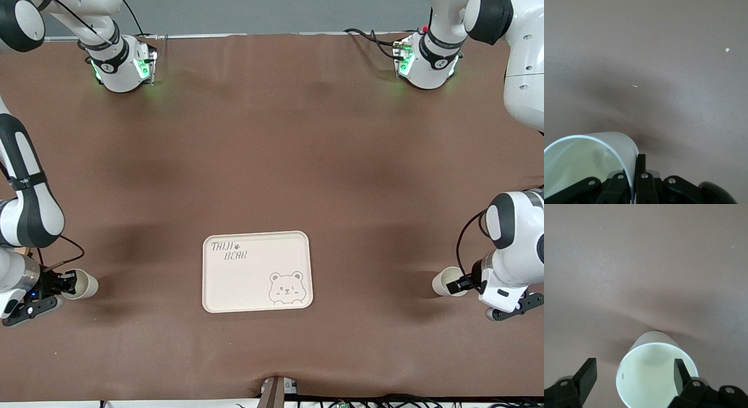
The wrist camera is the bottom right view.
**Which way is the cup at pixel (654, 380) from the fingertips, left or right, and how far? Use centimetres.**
right 2.2

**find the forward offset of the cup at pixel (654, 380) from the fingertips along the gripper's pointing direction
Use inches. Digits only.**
1.6

